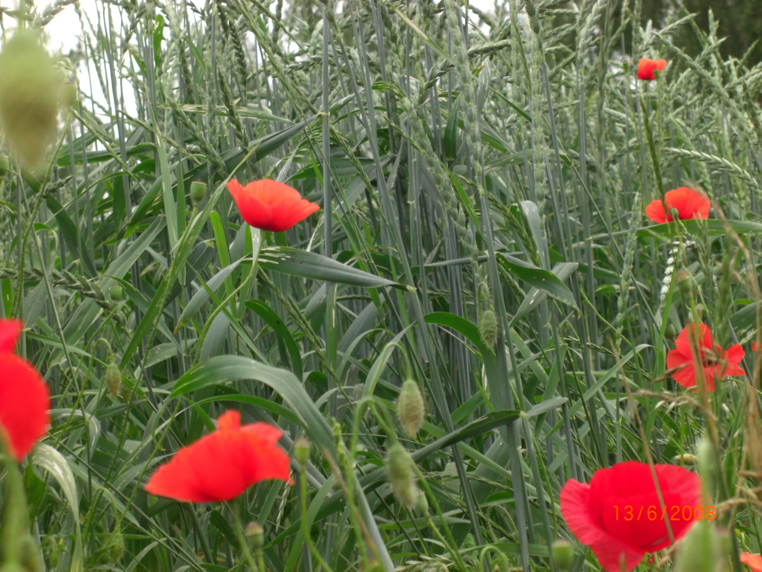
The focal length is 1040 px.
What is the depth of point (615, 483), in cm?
48.7
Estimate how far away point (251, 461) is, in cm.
41.7
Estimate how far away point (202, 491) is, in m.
0.42
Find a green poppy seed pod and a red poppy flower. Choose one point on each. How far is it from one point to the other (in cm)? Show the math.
Green poppy seed pod: pixel (401, 474), depth ≈ 40.5 cm
Red poppy flower: pixel (222, 463), depth ≈ 41.4 cm
Offset in the image plane ≈ 7.1 cm
Depth offset = 41.4 - 40.5 = 0.9 cm
Total distance = sqrt(offset in the image plane^2 + depth offset^2) = sqrt(7.1^2 + 0.9^2) = 7.2 cm
